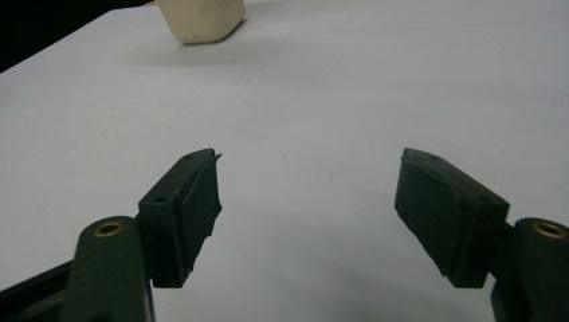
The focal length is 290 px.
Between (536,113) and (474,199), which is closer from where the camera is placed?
(474,199)

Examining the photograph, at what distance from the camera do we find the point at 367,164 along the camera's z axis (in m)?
0.167

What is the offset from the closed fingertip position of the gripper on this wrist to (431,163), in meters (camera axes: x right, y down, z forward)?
(0.035, -0.006, -0.026)

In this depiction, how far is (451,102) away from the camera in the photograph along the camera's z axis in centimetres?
18.5

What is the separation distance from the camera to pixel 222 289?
13.6 cm

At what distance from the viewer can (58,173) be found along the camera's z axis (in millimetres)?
235

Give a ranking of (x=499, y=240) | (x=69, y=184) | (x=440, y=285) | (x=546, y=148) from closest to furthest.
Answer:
(x=499, y=240) → (x=440, y=285) → (x=546, y=148) → (x=69, y=184)

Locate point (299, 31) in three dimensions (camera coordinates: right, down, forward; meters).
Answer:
(0.017, -0.140, 0.316)

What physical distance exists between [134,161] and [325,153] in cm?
14.6

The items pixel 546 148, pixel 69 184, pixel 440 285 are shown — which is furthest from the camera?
pixel 69 184

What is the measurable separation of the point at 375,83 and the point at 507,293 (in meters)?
0.180

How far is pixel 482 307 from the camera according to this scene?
0.353 ft

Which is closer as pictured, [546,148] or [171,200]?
[171,200]

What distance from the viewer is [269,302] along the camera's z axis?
12.7cm

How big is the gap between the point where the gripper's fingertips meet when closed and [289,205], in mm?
51

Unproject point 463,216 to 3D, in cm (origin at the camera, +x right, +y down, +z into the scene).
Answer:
(4.3, 1.3, 7.0)

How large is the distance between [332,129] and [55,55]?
52.6 cm

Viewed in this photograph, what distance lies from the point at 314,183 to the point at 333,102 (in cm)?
7.5

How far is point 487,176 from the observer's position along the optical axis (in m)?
0.143

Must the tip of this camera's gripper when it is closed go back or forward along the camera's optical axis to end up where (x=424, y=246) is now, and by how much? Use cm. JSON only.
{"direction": "back", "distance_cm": 2.8}

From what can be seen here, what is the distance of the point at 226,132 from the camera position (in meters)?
0.220

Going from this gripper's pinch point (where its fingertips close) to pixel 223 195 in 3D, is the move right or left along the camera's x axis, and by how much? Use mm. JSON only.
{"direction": "left", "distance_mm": 45}

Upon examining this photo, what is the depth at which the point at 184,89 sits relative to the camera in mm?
287

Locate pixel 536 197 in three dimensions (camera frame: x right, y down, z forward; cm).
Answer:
(11.3, 1.7, 13.0)

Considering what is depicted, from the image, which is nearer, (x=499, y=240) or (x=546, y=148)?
(x=499, y=240)

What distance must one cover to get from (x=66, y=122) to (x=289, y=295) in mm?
299

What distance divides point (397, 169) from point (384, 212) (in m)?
0.029
